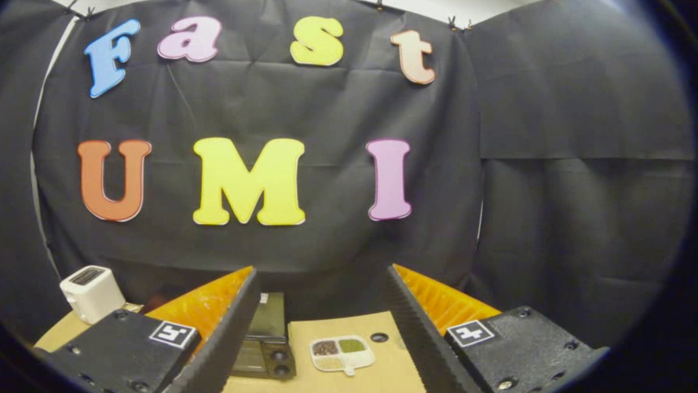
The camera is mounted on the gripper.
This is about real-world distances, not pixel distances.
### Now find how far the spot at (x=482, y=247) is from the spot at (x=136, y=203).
Approximately 50.6 inches.

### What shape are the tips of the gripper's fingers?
They taper to a point.

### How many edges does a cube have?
A cube has twelve edges.

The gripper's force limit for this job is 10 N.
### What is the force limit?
10 N

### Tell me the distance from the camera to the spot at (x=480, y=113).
Approximately 35.3 inches.

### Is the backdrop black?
Yes, the backdrop is black cloth.

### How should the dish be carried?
Keep it level to avoid spills.

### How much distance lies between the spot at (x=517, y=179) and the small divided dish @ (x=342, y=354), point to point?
Approximately 34.0 inches.

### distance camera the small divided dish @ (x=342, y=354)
Approximately 22.1 inches.

